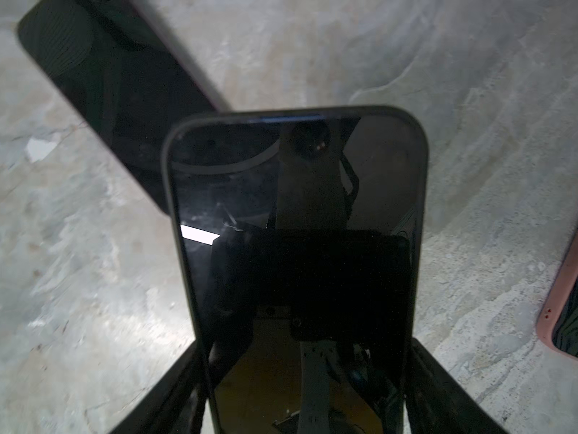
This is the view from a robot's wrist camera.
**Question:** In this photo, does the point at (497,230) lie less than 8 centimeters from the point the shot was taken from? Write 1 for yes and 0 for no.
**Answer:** 0

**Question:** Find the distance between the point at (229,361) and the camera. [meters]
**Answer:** 0.084 meters

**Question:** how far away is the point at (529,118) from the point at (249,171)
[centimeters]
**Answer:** 21.0 centimeters

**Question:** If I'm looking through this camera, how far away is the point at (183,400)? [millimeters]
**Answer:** 77 millimeters

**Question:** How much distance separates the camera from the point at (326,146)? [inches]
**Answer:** 2.6 inches

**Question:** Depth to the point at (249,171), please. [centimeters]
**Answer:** 7.0 centimeters

